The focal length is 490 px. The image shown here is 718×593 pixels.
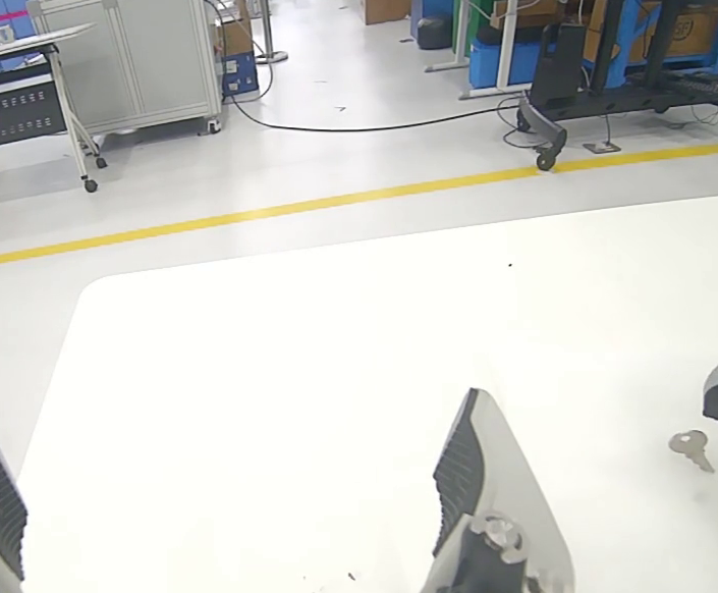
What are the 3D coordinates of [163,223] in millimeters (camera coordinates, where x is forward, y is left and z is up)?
(2183, 886, 351)

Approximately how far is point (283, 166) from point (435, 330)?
7.635ft

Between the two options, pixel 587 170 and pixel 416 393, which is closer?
pixel 416 393

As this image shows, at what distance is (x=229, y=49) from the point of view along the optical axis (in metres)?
3.592

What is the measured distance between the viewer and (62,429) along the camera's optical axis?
32.8 centimetres

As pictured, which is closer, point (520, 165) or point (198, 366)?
point (198, 366)

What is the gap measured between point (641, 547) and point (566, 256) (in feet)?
0.944

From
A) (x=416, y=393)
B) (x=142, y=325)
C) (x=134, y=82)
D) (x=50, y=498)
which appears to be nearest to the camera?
(x=50, y=498)

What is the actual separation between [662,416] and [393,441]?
0.583ft

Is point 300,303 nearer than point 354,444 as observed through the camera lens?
No

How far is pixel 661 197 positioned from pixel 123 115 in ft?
9.178

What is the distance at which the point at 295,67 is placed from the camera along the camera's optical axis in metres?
4.168

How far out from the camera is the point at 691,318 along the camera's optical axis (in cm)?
44.8

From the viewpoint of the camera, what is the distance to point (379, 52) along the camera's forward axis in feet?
14.154

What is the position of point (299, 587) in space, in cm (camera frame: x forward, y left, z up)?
(25.3, 2.9, -16.1)

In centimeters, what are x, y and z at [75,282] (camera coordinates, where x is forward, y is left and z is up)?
(182.3, 114.1, 7.9)

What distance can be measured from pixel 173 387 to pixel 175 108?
3.143 m

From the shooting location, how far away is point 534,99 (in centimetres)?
251.6

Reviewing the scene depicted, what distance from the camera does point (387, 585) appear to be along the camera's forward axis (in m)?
0.260

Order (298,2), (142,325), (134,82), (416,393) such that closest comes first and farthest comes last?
(416,393)
(142,325)
(134,82)
(298,2)

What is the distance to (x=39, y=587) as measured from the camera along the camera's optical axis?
0.233 m

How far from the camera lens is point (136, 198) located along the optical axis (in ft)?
7.946

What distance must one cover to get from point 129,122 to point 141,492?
10.655 ft
